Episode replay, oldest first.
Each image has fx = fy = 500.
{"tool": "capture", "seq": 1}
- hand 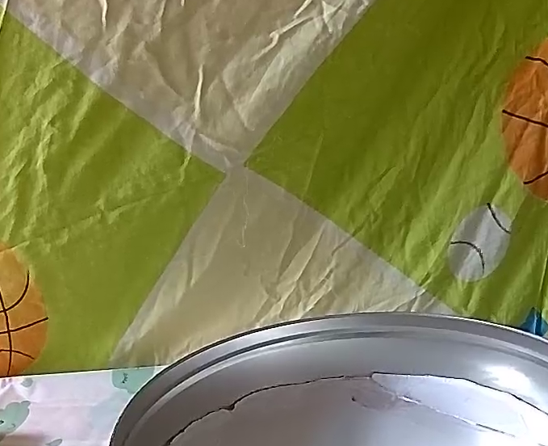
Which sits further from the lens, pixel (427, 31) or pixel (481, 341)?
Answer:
pixel (427, 31)
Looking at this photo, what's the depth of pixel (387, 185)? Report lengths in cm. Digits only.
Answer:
41.7
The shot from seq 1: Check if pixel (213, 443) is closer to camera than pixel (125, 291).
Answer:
yes
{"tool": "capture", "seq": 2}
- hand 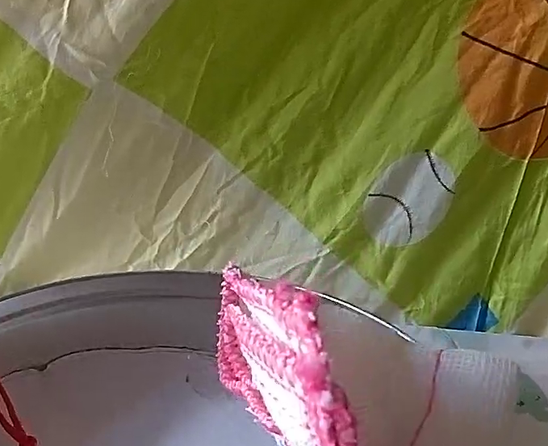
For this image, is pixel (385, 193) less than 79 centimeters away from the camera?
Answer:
yes
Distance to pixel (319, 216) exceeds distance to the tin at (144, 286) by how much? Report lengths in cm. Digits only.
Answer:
6.8
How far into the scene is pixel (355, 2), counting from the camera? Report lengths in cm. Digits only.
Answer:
30.3
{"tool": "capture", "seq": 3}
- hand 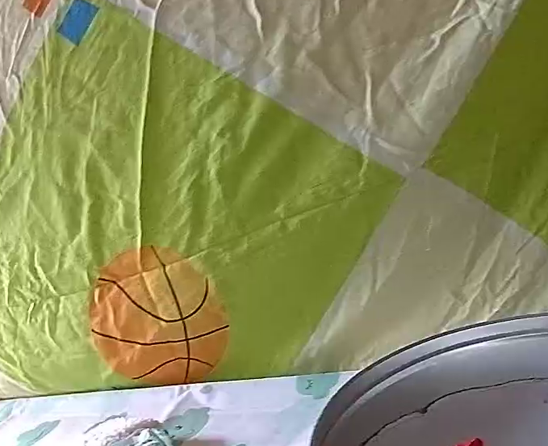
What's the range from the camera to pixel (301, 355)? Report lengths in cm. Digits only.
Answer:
44.4
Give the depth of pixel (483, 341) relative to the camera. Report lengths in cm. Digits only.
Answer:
31.0
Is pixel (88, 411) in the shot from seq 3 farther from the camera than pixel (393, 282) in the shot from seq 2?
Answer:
yes
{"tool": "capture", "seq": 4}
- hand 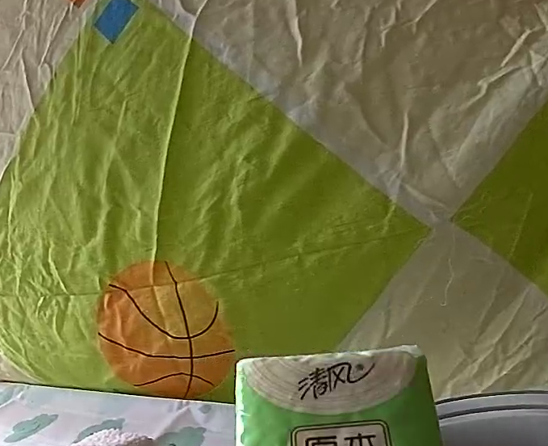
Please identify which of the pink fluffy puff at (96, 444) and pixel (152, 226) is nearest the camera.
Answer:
pink fluffy puff at (96, 444)
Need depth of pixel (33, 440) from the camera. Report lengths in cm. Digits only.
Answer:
42.1
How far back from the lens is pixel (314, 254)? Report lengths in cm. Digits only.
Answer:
38.8
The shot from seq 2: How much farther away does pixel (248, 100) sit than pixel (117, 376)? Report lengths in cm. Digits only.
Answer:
6.3
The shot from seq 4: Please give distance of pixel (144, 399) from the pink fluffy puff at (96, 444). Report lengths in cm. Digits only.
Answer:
14.5
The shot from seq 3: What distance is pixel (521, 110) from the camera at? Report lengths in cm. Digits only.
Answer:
35.5
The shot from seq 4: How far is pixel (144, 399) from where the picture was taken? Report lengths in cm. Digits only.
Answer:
47.9
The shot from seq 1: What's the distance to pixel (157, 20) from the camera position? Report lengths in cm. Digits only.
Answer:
36.0
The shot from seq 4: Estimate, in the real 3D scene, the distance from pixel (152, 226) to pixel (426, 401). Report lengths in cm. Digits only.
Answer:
35.1
